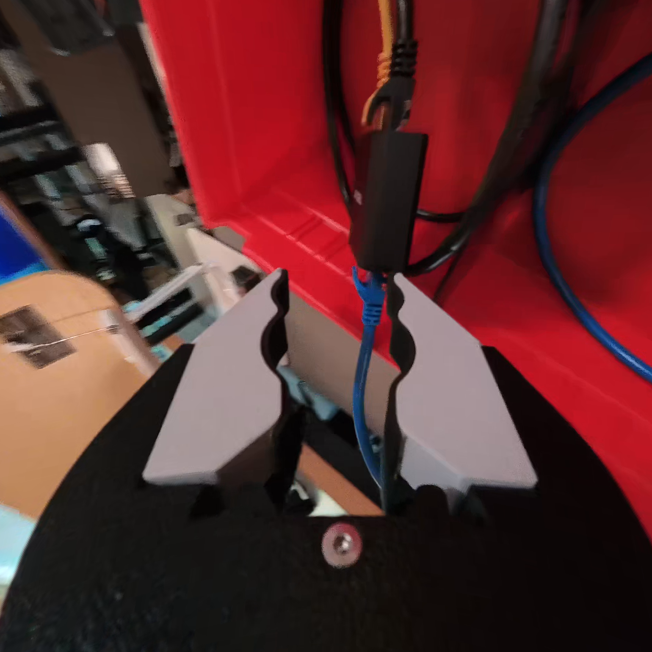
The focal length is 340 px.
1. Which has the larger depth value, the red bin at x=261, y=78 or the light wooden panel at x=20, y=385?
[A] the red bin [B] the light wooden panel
[B]
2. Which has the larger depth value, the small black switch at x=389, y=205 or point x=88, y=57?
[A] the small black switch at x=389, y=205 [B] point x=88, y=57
[B]
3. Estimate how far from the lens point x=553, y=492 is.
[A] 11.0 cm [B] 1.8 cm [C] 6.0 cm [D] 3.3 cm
[C]
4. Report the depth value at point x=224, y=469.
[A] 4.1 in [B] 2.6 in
[B]
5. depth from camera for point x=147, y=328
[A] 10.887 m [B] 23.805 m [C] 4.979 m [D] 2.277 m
[D]
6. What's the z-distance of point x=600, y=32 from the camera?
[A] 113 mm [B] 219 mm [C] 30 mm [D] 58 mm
[A]
